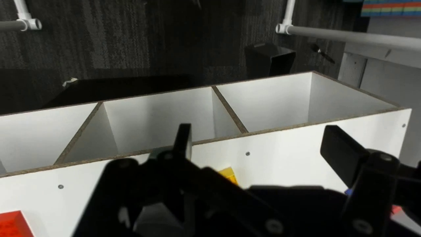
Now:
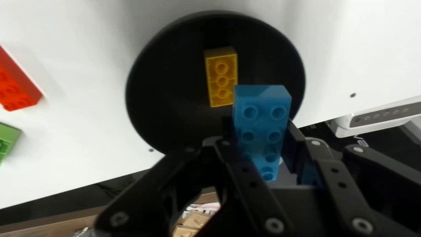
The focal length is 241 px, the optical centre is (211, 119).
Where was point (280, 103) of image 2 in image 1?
moved
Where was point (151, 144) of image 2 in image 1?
out of view
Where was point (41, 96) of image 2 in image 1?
out of view
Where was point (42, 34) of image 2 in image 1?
[48, 212]
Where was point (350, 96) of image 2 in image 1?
out of view
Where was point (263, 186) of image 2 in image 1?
on the gripper
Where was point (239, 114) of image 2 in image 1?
moved
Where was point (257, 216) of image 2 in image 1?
on the gripper
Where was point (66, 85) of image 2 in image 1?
out of view
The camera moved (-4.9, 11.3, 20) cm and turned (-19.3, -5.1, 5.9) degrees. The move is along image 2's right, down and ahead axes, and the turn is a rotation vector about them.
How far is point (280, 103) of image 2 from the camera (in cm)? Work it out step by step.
In image 1: it moved, so can't triangulate
Estimated depth ~ 14.1 cm
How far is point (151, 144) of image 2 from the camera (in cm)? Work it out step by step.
In image 1: out of view, so can't triangulate
Estimated depth ~ 24.6 cm
